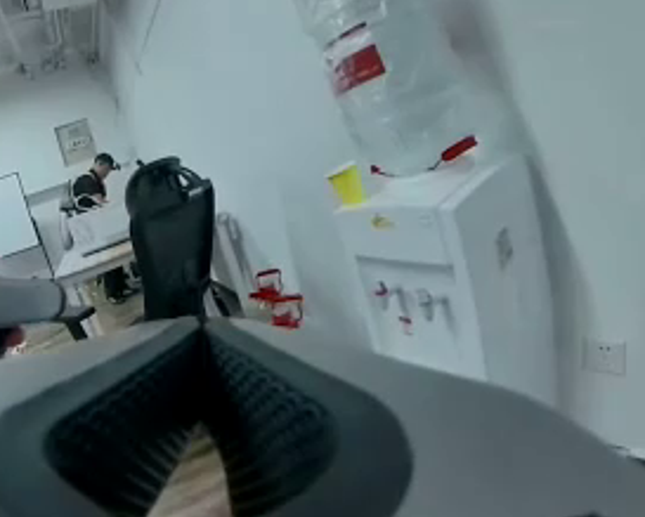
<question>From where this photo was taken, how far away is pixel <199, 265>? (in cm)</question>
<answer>About 126.5 centimetres.</answer>
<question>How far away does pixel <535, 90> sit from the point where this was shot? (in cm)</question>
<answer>The depth is 61.6 centimetres.</answer>
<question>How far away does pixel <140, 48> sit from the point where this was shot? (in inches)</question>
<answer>86.9 inches, roughly.</answer>
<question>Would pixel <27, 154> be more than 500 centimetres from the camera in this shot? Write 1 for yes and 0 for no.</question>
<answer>0</answer>
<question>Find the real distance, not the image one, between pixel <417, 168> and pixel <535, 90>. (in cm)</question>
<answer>Close to 27.1 centimetres.</answer>
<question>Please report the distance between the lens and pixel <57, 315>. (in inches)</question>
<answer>6.8 inches or so.</answer>
